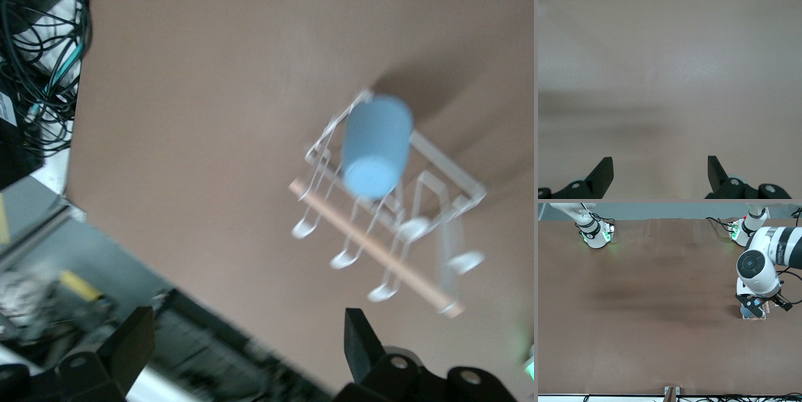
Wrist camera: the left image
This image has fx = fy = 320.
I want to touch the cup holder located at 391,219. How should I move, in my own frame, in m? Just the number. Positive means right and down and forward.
[0.212, -0.004, 0.377]
